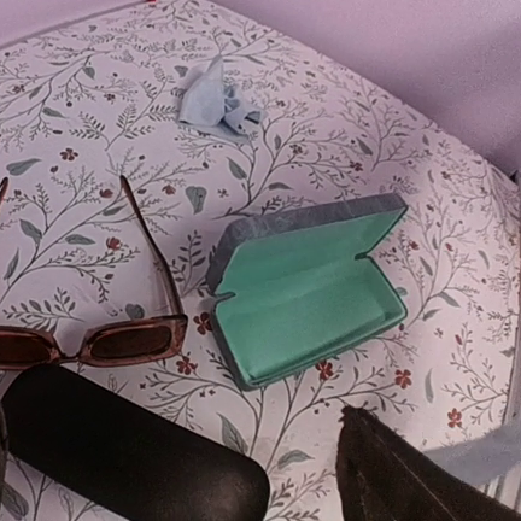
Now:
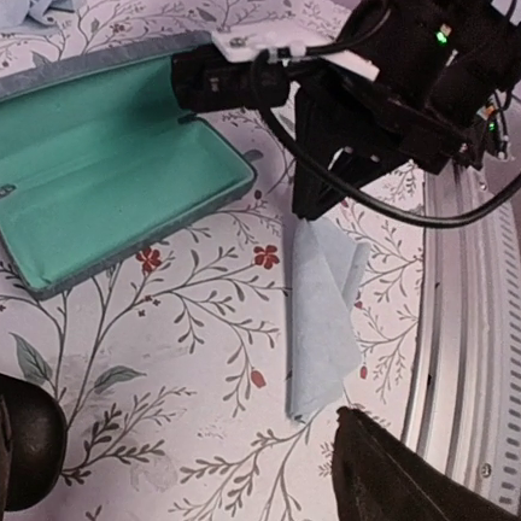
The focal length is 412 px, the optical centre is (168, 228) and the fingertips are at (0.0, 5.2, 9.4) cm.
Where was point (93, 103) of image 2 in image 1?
[310, 240]
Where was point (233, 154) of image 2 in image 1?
[390, 292]
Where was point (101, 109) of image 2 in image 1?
[313, 244]
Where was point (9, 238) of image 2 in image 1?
[227, 337]
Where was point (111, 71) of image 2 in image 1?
[338, 224]
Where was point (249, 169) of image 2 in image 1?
[401, 307]
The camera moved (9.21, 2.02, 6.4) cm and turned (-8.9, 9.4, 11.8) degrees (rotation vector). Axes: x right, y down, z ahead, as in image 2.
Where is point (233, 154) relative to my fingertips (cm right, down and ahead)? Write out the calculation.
Same point in image 1: (390, 292)
Lens distortion: too large to triangulate
Depth ≈ 27.1 cm
Right of the camera = (x − centre x) × depth / focal length = (233 − 168) × 27.1 / 412 = 4.3 cm
Down from the camera = (y − centre y) × depth / focal length = (154 − 228) × 27.1 / 412 = -4.9 cm
Offset = (right, down, depth) − fingertips = (4.3, -4.9, 27.1) − (0.0, 5.2, 9.4) = (4.3, -10.1, 17.7) cm
Is that point where the fingertips would close? no
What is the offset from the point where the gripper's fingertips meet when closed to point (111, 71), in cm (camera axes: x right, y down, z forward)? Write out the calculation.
Same point in image 1: (338, 224)
Lens distortion: too large to triangulate
Depth ≈ 20.3 cm
Right of the camera ≈ -3.0 cm
Down from the camera ≈ -8.2 cm
Offset = (right, down, depth) − fingertips = (-3.0, -8.2, 20.3) − (0.0, 5.2, 9.4) = (-3.0, -13.4, 10.9) cm
Is that point where the fingertips would close? no
